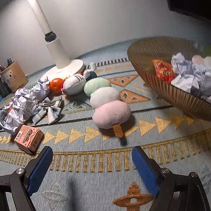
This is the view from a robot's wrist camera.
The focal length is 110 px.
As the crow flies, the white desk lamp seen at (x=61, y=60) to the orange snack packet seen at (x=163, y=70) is 30 centimeters.
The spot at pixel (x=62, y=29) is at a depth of 32 centimeters.
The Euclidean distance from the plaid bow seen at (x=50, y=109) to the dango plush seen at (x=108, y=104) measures 13 centimeters.
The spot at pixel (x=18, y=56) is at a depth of 35 centimeters.
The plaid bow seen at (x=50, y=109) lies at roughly 21 centimeters from the camera.
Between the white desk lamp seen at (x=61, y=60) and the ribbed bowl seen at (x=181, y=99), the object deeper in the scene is the white desk lamp.
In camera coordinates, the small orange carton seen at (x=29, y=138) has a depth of 15 centimeters.
